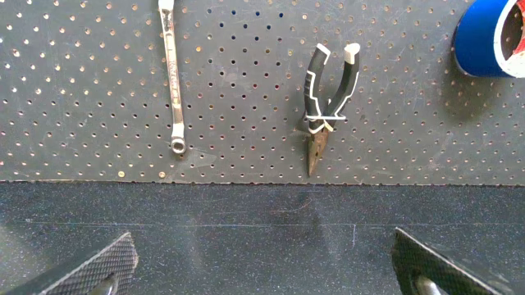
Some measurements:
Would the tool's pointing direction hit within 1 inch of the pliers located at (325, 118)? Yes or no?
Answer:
no
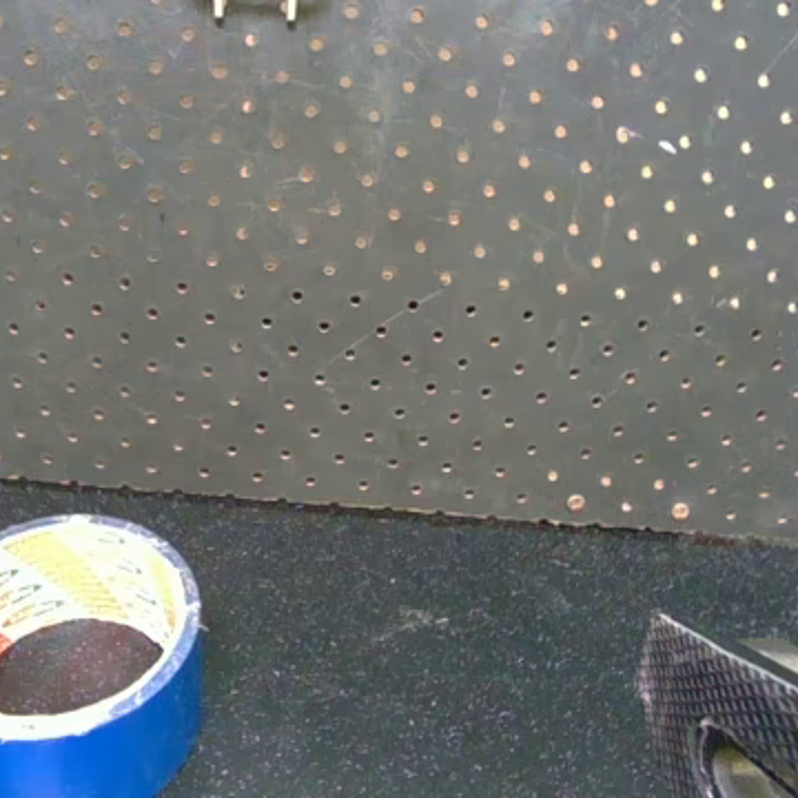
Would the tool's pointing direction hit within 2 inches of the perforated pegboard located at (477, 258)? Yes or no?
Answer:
no
